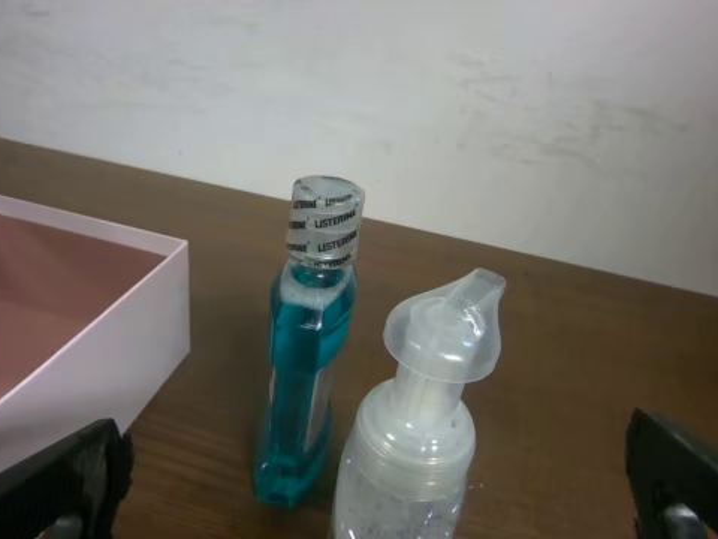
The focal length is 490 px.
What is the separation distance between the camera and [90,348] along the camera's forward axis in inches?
9.21

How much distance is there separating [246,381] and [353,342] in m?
0.099

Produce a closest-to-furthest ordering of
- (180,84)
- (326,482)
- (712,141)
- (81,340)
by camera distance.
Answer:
(81,340) → (326,482) → (712,141) → (180,84)

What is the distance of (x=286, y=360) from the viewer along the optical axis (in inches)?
8.44

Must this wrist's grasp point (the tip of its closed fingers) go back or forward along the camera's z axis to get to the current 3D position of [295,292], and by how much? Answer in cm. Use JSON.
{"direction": "forward", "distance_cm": 11.1}

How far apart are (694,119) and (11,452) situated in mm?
631

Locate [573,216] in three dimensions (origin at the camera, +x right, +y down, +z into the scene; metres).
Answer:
(0.256, -0.063, 0.579)

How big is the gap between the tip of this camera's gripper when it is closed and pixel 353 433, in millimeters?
77

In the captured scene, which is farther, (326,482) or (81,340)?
(326,482)

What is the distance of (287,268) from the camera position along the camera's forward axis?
217 mm

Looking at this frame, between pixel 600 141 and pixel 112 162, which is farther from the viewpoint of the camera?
pixel 112 162

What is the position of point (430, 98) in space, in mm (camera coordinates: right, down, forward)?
(80, -193, 545)

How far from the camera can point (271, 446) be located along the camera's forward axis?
9.72 inches

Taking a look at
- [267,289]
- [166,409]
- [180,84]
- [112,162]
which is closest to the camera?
[166,409]

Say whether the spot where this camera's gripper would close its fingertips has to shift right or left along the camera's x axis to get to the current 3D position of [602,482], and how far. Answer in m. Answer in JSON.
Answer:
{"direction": "right", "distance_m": 0.160}

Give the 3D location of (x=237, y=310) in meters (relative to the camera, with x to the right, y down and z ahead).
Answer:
(-0.104, 0.035, 0.414)

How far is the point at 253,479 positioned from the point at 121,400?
88 mm

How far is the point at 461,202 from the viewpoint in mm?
595

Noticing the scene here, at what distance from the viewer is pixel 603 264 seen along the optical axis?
60.0cm

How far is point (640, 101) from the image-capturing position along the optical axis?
50.9 centimetres

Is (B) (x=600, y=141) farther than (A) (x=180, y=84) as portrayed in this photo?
No

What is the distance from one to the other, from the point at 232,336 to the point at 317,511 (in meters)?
0.161

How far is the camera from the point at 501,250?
0.608m

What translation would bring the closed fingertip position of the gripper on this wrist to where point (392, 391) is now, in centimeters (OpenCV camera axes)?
(1.2, 0.7, 7.0)

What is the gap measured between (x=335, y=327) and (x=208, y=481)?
134mm

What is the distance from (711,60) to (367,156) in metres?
0.365

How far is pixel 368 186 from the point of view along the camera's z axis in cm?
60.6
